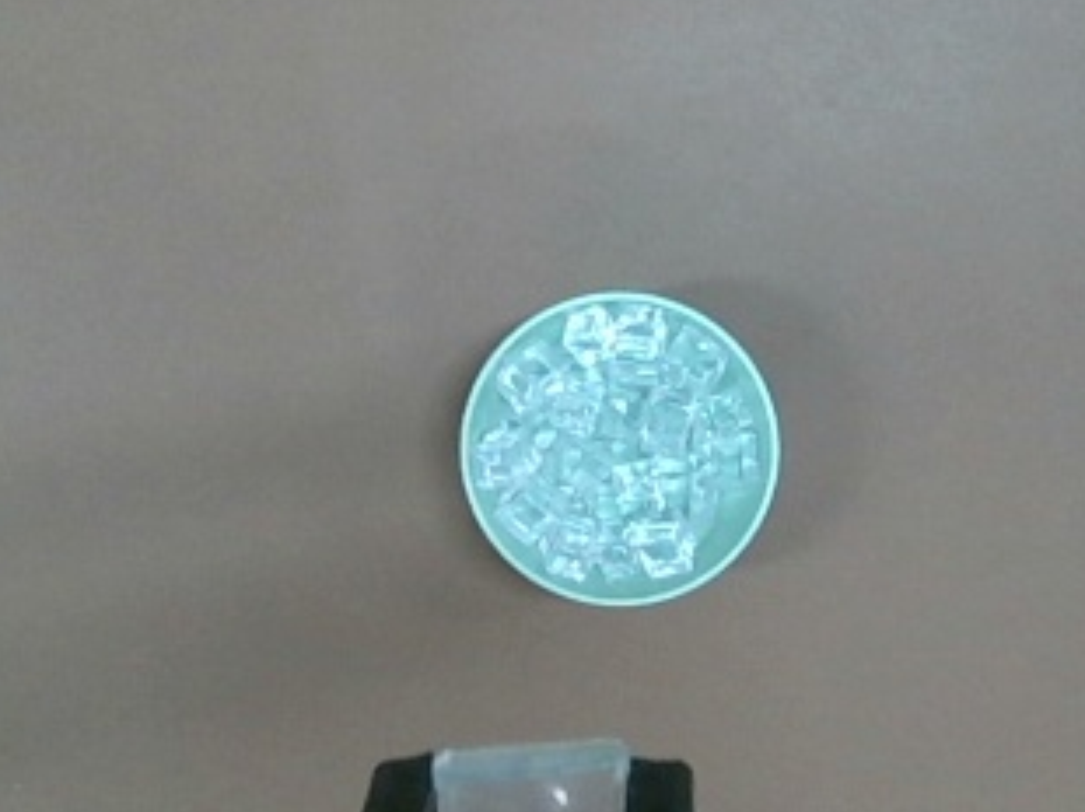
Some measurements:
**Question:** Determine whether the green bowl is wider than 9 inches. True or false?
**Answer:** False.

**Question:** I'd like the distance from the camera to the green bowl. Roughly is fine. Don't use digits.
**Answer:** Twenty-three inches.

